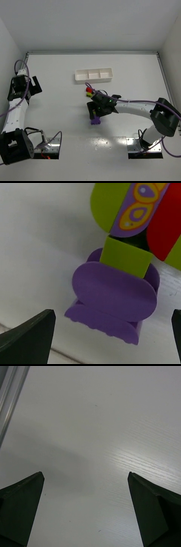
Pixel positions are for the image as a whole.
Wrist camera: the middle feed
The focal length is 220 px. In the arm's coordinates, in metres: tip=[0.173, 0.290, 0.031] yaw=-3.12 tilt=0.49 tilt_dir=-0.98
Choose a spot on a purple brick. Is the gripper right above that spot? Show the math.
Purple brick: pixel (110, 297)
Spot straight below the gripper: (118, 303)
Gap right in the picture: about -0.006 m
Gap up in the picture: about 0.004 m
Picture right, in the arm's axes = (cos(yaw), sin(yaw)) = (cos(-3.12), sin(-3.12)) = (-1.000, -0.022)
Picture up, in the arm's axes = (-sin(yaw), cos(yaw)) = (0.022, -1.000)
Move = gap right * picture right + gap up * picture up = -0.006 * (-1.000, -0.022) + 0.004 * (0.022, -1.000) = (0.006, -0.004) m
Target = tip + move = (0.173, 0.290) + (0.006, -0.004) = (0.179, 0.286) m
Length of the move = sqrt(0.006^2 + (-0.004)^2) = 0.007 m
Lined up (within 0.02 m)? 0.007 < 0.02, so yes
